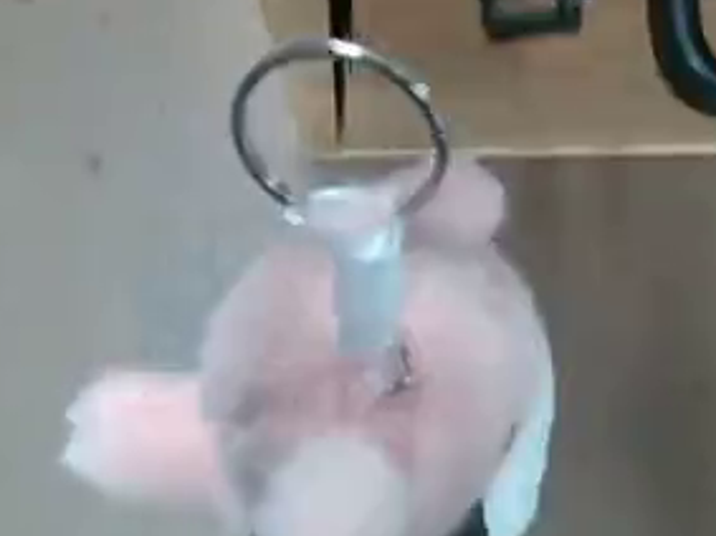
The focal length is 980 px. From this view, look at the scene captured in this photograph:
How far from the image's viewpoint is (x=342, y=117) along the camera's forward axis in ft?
1.18

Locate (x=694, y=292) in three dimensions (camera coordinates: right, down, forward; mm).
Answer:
(151, 11, 428)

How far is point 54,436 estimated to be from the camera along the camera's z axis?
426 millimetres

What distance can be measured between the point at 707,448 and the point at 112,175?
287mm

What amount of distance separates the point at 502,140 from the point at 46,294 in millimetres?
204

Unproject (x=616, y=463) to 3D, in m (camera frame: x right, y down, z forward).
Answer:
(0.114, 0.086, 0.424)

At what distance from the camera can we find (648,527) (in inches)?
16.64

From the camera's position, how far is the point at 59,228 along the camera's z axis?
430 mm

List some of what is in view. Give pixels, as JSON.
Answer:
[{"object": "metal ring", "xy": [342, 125]}, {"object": "pink doll", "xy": [358, 400]}]

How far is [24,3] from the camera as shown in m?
0.44

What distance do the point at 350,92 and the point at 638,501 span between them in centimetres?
22.9

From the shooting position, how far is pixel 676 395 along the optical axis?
16.75 inches

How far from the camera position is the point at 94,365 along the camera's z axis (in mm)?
428

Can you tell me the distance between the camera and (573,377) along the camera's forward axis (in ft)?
1.40
